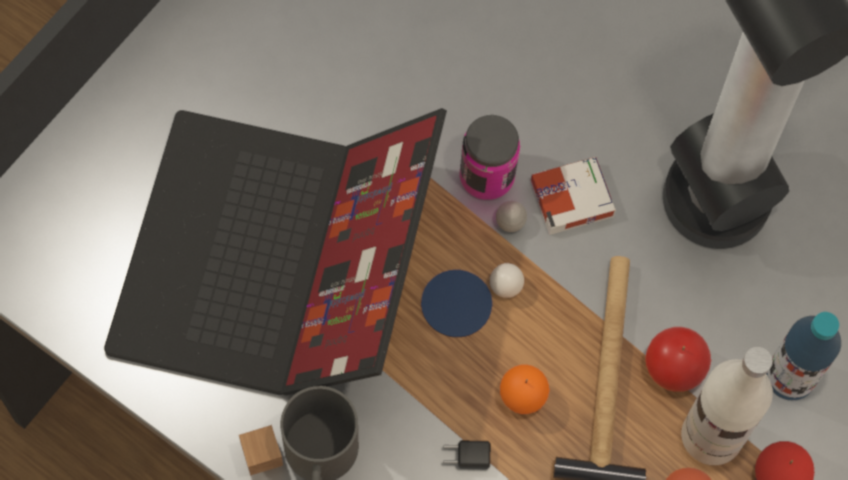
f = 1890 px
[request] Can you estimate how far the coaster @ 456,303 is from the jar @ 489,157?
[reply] Roughly 0.6 ft in a straight line.
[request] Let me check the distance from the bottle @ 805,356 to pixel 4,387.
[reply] ~4.2 ft
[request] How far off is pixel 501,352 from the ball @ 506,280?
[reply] Around 0.3 ft.
